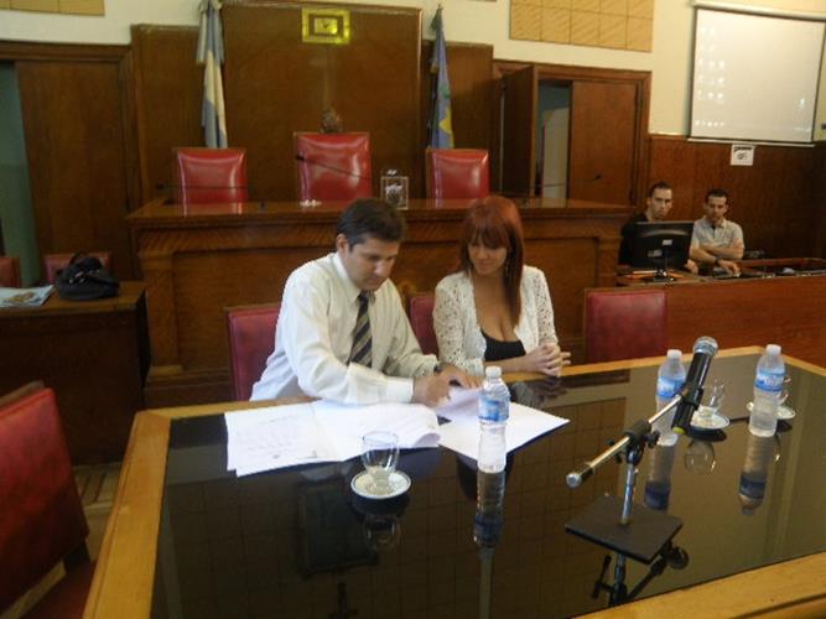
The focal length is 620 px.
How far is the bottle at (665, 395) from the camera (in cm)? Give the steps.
Edges: (674, 348), (662, 446)
Physical size ≈ 22.3 cm
Size in the image = √((674 - 662)² + (446 - 348)²) = 99 px
Depth = focal length · physical size / size in the image = 620 · 22.3 / 99 = 139.7 cm
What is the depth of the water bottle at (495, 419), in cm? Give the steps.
Edges: (495, 365), (492, 474)
Physical size ≈ 21.9 cm
Size in the image = √((495 - 492)² + (474 - 365)²) = 109 px
Depth = focal length · physical size / size in the image = 620 · 21.9 / 109 = 124.6 cm
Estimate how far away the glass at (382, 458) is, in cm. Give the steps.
Edges: (382, 431), (377, 493)
Physical size ≈ 12.2 cm
Size in the image = √((382 - 377)² + (493 - 431)²) = 62 px
Depth = focal length · physical size / size in the image = 620 · 12.2 / 62 = 122.0 cm
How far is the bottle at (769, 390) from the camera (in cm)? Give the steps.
Edges: (775, 344), (759, 437)
Physical size ≈ 22.2 cm
Size in the image = √((775 - 759)² + (437 - 344)²) = 94 px
Depth = focal length · physical size / size in the image = 620 · 22.2 / 94 = 146.4 cm
